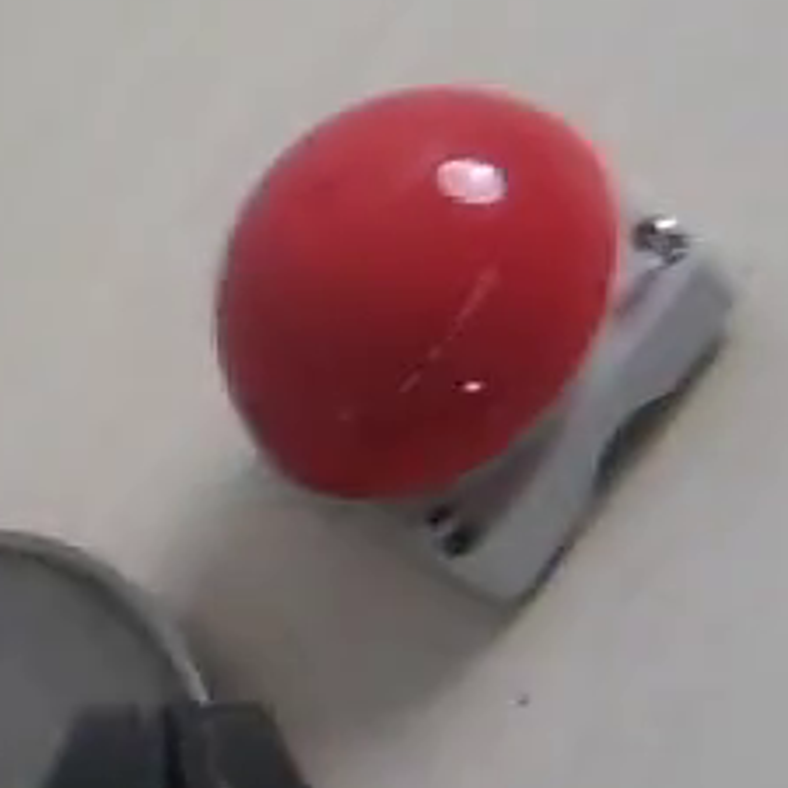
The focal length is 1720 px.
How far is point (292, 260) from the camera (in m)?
0.33
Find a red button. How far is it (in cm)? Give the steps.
Location: (418, 281)
Edges: (418, 89), (418, 492)
Size in the image = 492 - 89 = 403 px
Real size ≈ 7.8 cm
Distance from the camera = focal length · real size / size in the image = 1720 · 7.8 / 403 = 33.3 cm
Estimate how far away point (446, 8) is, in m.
0.45
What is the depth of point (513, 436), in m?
0.33
